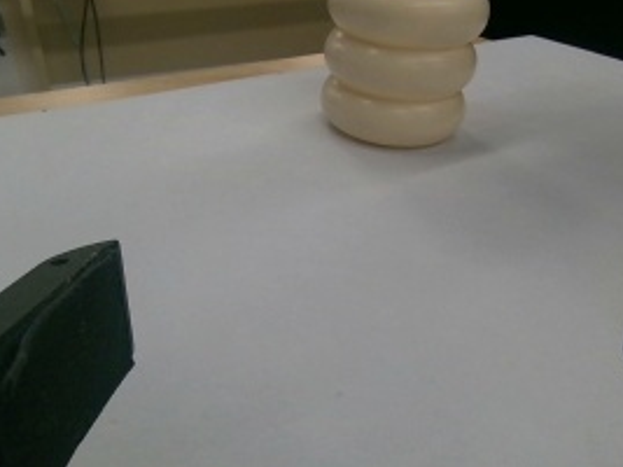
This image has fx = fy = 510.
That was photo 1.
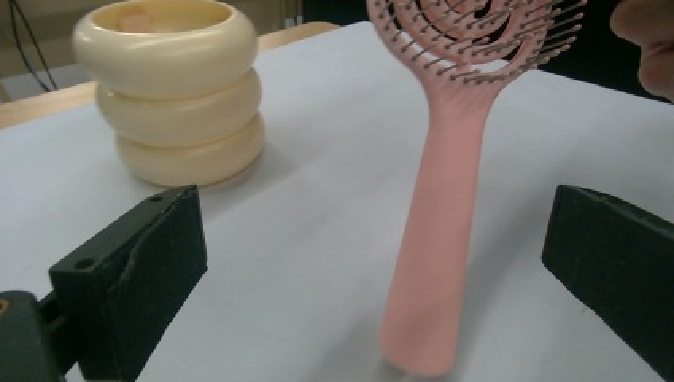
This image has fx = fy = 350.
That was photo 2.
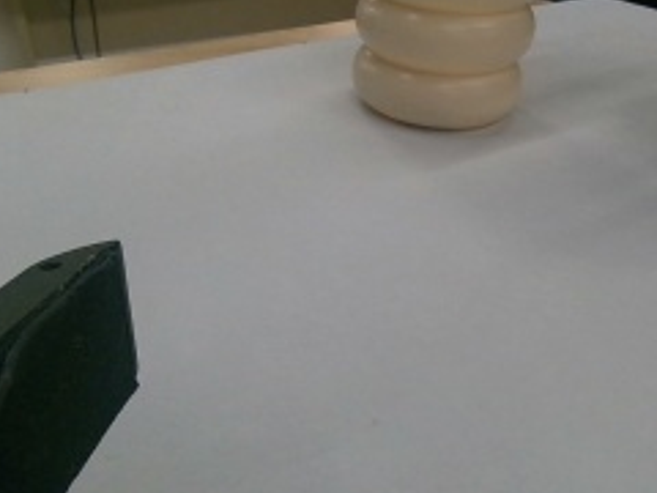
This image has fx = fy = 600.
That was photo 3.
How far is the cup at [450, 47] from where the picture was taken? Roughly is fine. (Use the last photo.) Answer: Approx. 31 cm.
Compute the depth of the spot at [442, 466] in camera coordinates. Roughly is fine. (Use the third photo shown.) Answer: Approx. 16 cm.
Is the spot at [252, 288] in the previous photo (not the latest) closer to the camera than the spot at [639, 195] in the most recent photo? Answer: Yes.
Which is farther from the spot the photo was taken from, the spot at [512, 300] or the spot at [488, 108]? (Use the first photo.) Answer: The spot at [488, 108].
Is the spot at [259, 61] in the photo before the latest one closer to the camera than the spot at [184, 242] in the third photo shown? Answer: No.
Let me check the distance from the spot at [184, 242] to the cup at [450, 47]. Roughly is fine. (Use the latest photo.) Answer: Approx. 17 cm.
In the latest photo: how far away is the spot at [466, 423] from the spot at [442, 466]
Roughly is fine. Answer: Approx. 2 cm.
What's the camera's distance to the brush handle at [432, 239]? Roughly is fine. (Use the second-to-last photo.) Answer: Approx. 13 cm.
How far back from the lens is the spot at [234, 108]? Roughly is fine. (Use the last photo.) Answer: Approx. 36 cm.
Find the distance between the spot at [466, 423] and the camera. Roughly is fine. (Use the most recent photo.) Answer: Approx. 17 cm.
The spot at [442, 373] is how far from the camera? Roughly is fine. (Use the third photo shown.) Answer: Approx. 19 cm.
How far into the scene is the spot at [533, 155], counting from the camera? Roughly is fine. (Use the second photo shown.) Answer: Approx. 29 cm.
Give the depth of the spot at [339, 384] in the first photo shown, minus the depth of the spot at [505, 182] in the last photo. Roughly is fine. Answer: -12 cm.
